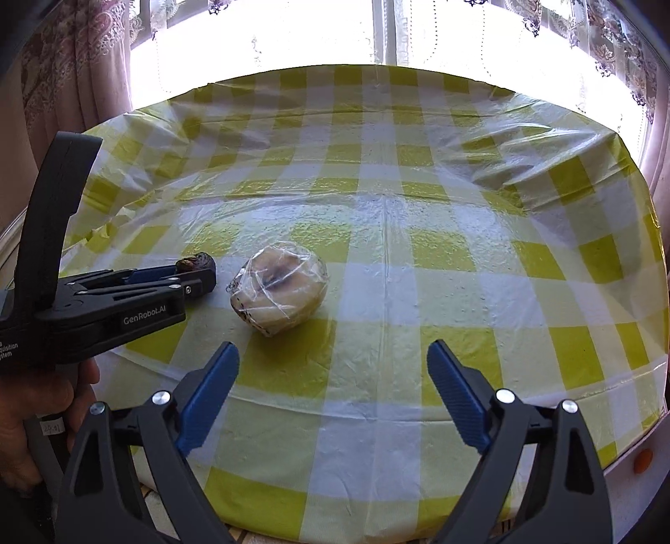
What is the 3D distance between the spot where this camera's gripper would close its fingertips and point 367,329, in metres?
0.043

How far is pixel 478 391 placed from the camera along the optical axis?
71mm

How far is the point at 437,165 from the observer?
347 mm

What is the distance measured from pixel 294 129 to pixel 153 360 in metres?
0.435

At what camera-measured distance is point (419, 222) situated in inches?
9.72

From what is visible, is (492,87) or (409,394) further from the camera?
(492,87)

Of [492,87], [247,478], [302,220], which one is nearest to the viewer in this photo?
[247,478]

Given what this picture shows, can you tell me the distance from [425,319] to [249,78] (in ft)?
1.909

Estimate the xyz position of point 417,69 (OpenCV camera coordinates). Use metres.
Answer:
(0.171, -0.423, 0.382)

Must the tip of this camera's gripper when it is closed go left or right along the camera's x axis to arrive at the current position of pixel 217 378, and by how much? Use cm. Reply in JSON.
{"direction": "left", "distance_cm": 4.6}

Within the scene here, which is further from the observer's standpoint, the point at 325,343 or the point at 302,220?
the point at 302,220

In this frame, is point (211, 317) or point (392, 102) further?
point (392, 102)

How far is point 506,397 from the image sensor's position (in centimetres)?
6.4

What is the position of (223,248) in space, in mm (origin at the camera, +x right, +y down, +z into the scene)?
(-108, -26, 235)

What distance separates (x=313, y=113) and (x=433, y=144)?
0.766 feet

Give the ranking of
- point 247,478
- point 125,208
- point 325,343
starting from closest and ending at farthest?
point 247,478, point 325,343, point 125,208

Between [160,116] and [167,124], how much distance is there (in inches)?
1.60

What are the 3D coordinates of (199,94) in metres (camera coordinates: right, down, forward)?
(-0.316, -0.424, 0.433)

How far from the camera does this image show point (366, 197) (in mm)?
284

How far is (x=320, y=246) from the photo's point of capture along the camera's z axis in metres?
0.227

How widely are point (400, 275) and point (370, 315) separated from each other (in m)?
0.046

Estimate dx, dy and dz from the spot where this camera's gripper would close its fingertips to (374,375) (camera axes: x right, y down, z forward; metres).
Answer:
(0.023, 0.022, 0.014)

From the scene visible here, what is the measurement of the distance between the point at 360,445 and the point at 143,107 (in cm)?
70.4

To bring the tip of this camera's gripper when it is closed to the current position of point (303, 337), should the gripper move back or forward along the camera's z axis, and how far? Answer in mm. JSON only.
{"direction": "forward", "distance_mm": 34}

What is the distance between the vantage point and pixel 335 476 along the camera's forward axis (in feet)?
0.336

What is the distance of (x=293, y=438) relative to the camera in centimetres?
11.8

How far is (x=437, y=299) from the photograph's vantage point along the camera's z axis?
0.587 feet
